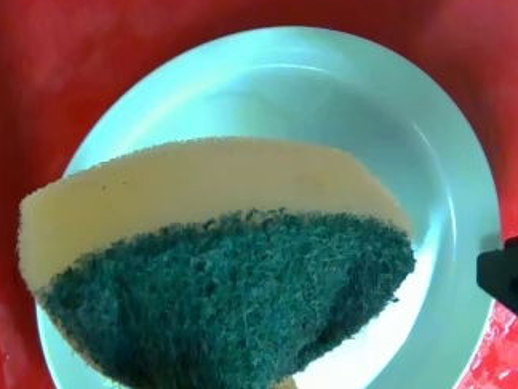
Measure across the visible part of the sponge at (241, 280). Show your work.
Actual size: about 4.0 cm
Endpoints: (124, 156), (314, 357)
Size in the image = sqrt((314 - 124)^2 + (357 - 156)^2) = 277 px
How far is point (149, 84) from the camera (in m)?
0.178
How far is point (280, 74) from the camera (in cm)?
19.6
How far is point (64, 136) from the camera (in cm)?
18.5
